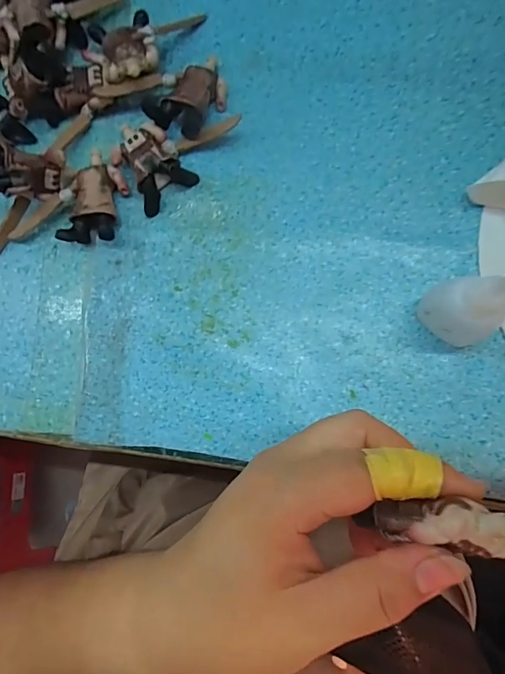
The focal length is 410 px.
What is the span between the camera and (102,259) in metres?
0.260

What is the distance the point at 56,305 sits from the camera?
261 mm

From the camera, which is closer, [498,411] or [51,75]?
[498,411]

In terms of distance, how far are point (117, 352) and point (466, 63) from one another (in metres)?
0.278

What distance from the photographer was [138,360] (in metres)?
0.248

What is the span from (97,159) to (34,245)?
70 millimetres

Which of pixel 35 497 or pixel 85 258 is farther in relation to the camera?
pixel 35 497

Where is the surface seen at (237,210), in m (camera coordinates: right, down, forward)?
(-0.009, -0.079, 0.255)

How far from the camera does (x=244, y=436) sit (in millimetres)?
233

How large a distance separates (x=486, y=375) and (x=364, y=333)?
6.9cm

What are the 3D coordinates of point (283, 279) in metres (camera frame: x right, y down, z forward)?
(0.019, -0.034, 0.246)

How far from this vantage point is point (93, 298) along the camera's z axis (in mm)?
255

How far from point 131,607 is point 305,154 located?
0.253m

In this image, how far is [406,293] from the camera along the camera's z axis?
0.235 metres

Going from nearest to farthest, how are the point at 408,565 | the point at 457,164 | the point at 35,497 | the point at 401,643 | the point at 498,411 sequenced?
1. the point at 408,565
2. the point at 498,411
3. the point at 457,164
4. the point at 401,643
5. the point at 35,497

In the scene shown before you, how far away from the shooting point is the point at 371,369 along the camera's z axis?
0.757 feet

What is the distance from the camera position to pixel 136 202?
26.3 cm

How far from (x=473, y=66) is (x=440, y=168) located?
0.070 meters

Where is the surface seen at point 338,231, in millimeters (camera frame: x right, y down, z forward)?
(51, -63, 245)

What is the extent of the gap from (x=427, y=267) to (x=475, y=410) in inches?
3.28

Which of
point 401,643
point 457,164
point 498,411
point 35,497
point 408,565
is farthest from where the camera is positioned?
point 35,497

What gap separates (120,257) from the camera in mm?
259
